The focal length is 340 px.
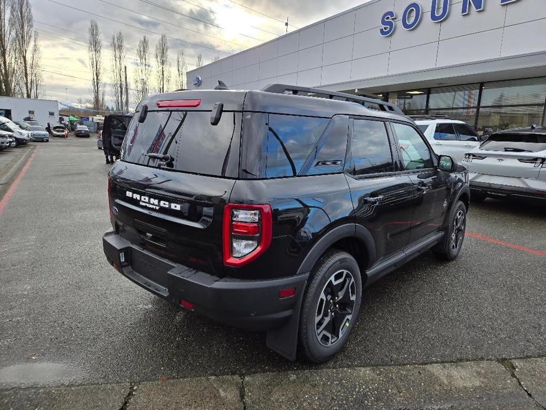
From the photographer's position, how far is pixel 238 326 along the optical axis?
2.12 meters

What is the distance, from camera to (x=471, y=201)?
26.5 ft

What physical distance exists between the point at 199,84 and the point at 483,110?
26564 mm

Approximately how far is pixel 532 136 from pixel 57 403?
26.7ft

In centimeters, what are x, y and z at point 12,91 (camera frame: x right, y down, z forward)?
(-3577, -1561, 4734)

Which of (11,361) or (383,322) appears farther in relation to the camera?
(383,322)

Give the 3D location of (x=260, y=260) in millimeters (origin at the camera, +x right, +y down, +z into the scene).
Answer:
(-75, 322, 1990)

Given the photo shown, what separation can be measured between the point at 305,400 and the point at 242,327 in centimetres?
60

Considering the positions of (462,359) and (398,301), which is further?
(398,301)

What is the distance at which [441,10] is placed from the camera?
533 inches

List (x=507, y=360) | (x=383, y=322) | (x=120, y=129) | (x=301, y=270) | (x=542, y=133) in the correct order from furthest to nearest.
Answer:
(x=120, y=129) > (x=542, y=133) > (x=383, y=322) > (x=507, y=360) > (x=301, y=270)

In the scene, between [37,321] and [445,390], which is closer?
[445,390]

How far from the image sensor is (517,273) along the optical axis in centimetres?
408

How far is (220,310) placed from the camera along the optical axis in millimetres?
2020

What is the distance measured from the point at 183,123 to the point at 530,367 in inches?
119

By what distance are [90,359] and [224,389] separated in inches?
40.2

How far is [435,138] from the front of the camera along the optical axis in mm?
8789

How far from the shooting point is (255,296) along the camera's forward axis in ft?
6.59

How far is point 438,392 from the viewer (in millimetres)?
2221

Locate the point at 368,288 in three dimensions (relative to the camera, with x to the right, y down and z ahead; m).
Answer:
(1.01, 0.89, 3.65)

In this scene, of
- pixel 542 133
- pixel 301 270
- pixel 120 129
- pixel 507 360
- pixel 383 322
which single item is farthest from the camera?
pixel 120 129

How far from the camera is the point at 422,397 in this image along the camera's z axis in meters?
2.18

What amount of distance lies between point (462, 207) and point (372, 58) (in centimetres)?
1436
